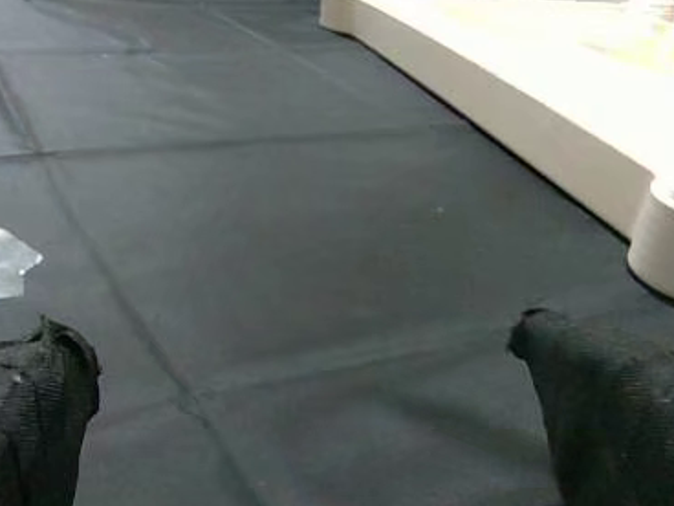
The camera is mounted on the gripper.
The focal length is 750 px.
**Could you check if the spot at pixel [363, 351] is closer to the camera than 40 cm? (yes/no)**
yes

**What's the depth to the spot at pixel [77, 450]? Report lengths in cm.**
approximately 9.0 cm

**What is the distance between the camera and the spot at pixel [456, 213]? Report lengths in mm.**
approximately 370 mm

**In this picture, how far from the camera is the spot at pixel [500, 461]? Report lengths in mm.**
approximately 215 mm

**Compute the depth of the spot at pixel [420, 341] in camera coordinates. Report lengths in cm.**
approximately 26.4 cm

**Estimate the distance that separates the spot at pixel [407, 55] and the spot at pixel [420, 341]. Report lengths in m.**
approximately 0.386 m

